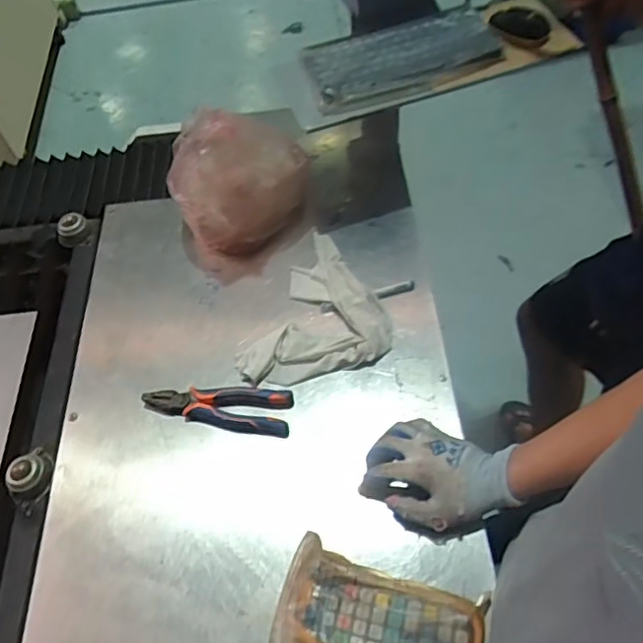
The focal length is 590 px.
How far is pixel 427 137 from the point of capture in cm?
186.9

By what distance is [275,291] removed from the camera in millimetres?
886

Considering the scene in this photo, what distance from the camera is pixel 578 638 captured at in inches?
14.35

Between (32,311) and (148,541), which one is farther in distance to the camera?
(32,311)

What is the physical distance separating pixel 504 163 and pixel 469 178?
0.131 metres

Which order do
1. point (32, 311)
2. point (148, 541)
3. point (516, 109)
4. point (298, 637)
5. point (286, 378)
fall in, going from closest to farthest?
point (298, 637), point (148, 541), point (286, 378), point (32, 311), point (516, 109)

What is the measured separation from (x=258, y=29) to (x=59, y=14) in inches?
32.33

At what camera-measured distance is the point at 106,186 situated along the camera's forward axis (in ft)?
3.407

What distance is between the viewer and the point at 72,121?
91.81 inches

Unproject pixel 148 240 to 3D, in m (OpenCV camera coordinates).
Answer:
(-0.272, -0.128, 0.924)

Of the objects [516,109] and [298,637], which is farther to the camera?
[516,109]

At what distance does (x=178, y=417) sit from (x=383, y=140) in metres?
0.603

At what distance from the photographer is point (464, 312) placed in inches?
76.99

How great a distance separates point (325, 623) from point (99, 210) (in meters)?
0.740

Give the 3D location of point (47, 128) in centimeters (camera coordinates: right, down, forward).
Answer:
(-103.1, -72.7, 222.1)

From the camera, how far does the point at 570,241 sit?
2.169m

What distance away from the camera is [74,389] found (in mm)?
798

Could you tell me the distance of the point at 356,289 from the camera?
0.822 m

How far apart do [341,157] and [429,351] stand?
441 millimetres

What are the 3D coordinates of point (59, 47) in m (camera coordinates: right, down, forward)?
(-1.093, -1.143, 2.461)

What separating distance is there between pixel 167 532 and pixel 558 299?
0.748 m

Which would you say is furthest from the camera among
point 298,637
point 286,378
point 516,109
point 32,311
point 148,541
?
point 516,109
